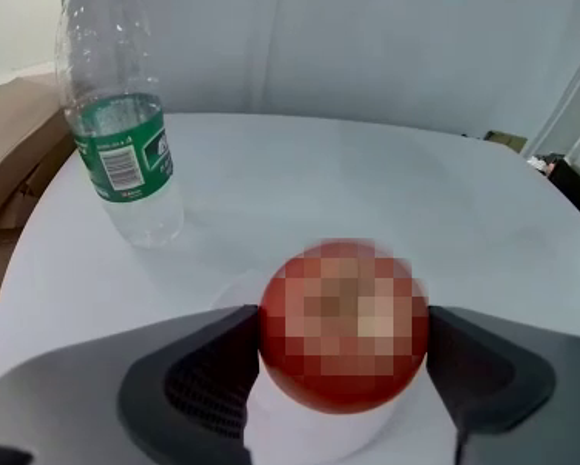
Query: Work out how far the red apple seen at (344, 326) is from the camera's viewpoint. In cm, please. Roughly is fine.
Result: about 8 centimetres
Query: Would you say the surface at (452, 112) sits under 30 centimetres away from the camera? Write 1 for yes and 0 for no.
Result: 0
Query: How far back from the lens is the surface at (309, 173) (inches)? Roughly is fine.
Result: about 12 inches
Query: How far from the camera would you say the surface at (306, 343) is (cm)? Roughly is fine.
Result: about 8 centimetres
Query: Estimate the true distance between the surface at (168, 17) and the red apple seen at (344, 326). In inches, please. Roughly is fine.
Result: about 19 inches
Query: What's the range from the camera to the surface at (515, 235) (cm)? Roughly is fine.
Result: about 27 centimetres
